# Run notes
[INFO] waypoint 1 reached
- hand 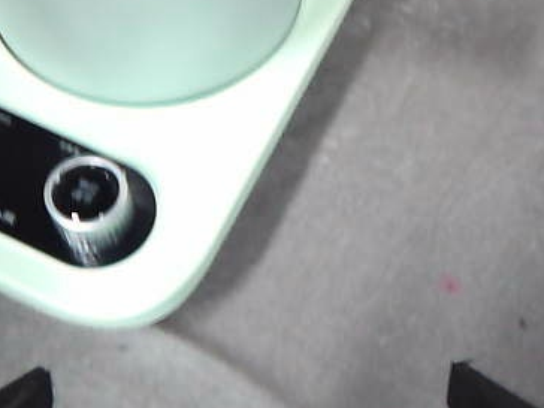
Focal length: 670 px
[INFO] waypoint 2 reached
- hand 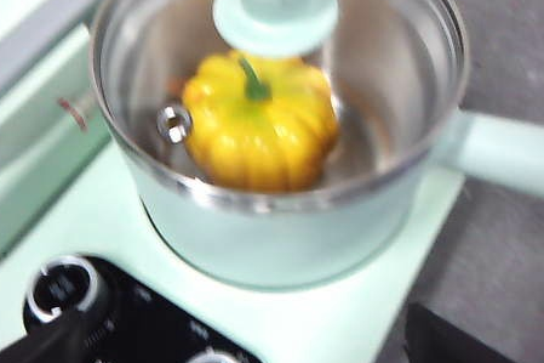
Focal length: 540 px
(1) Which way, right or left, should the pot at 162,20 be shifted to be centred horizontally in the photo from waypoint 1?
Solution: right
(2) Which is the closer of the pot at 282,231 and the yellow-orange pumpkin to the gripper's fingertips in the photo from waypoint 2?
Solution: pot
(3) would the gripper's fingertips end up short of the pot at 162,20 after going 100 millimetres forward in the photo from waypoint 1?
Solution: Yes
